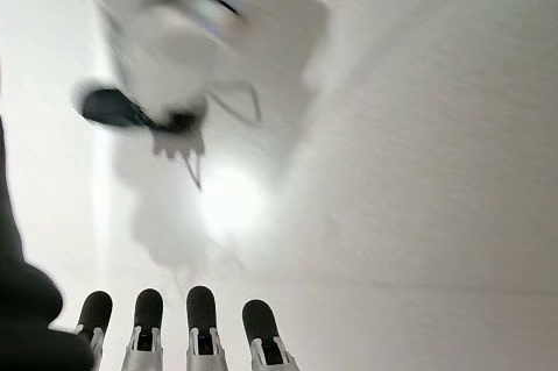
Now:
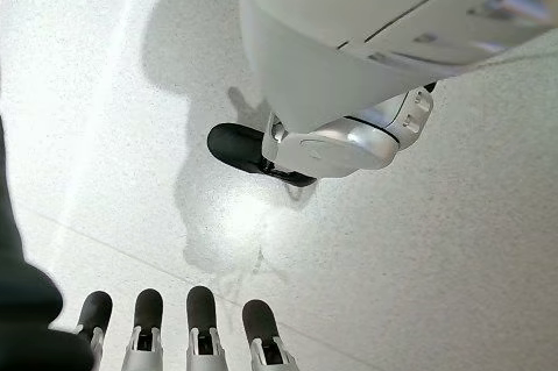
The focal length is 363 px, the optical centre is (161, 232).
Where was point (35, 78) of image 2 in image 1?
[23, 131]
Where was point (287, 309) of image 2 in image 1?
[390, 281]
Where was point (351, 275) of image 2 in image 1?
[446, 217]
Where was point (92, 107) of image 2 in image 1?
[98, 140]
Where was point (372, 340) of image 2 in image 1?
[493, 279]
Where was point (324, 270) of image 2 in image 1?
[416, 223]
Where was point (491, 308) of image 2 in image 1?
out of view
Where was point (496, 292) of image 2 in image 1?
out of view
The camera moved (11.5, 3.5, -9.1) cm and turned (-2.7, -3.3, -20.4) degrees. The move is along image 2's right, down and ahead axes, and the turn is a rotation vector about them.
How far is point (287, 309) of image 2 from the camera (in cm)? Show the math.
Match in image 1: (390, 281)
Lens distortion: too large to triangulate
Depth by eye ≈ 63.8 cm
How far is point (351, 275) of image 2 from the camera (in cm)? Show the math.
Match in image 1: (446, 217)
Lens distortion: too large to triangulate
Depth by eye ≈ 61.0 cm
